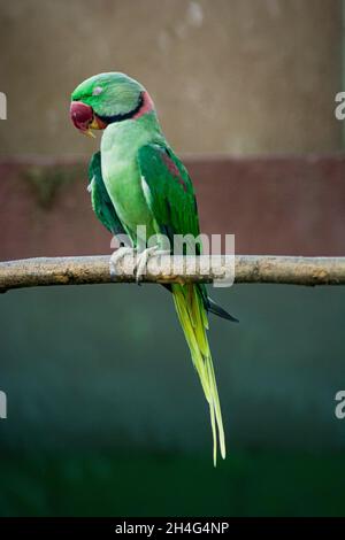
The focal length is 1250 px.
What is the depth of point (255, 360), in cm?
209.0
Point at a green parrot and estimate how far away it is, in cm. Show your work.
Location: (146, 200)
Endpoints: (101, 76), (222, 455)
Apparent size = √((222 − 101)² + (455 − 76)²) = 398 px
True size ≈ 53.0 cm
Distance = focal length × true size / apparent size = 1250 × 53.0 / 398 = 166.5 cm
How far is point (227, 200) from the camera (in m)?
2.102
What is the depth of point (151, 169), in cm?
165.0
